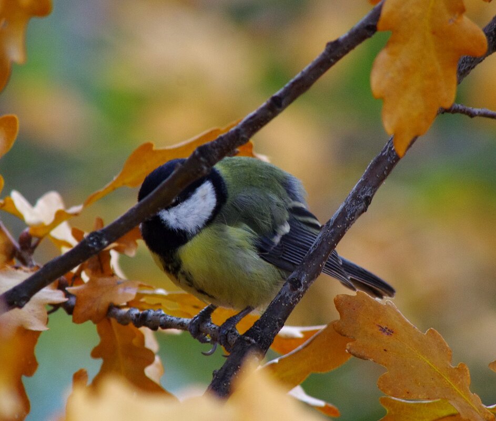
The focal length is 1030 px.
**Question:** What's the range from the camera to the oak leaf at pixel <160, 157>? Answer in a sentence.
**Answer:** By my estimate, the oak leaf at pixel <160, 157> is 35.4cm from the camera.

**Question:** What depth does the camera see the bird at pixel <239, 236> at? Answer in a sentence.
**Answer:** The distance between the lens and the bird at pixel <239, 236> is 42.6cm.

